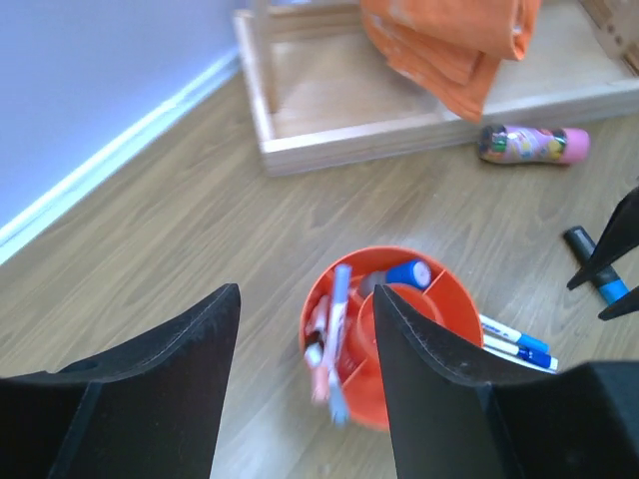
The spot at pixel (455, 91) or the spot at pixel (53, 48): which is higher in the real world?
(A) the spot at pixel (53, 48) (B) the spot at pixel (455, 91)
A

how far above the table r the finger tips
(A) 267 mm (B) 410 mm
A

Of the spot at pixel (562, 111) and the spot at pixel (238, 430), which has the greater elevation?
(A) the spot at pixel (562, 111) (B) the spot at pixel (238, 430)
A

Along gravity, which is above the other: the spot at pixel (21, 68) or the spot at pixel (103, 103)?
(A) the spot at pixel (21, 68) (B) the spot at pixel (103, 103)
A

